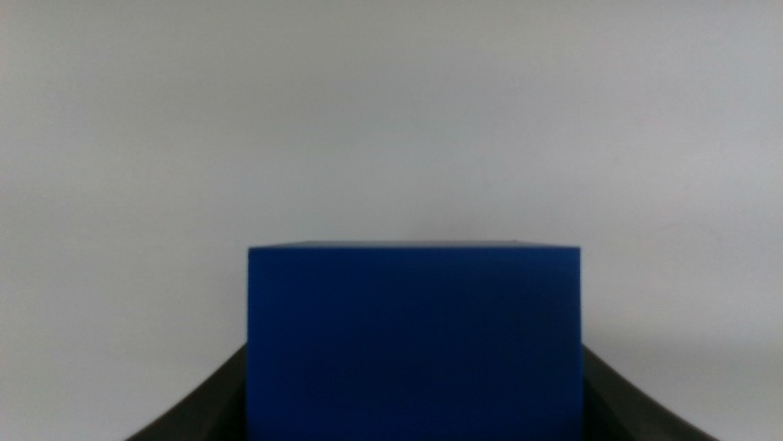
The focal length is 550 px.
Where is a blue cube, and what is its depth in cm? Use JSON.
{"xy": [414, 337], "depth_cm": 8.6}
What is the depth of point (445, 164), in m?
0.254
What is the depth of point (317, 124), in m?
0.256
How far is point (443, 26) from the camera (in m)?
0.256
